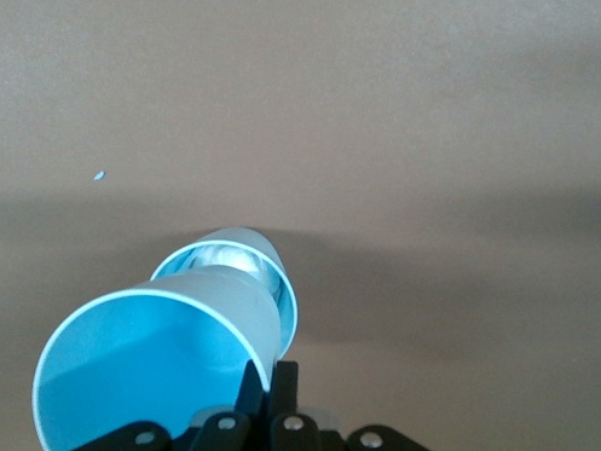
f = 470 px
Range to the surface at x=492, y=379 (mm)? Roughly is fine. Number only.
330
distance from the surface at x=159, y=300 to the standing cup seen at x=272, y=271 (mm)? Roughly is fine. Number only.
64
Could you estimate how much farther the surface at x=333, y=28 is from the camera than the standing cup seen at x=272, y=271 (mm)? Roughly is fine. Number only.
39
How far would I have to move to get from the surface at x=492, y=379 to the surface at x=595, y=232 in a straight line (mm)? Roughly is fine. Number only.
122
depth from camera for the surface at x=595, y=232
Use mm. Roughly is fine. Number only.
310
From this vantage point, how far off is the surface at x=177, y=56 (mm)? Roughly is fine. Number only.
282
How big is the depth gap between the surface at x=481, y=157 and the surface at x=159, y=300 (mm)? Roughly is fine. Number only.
101
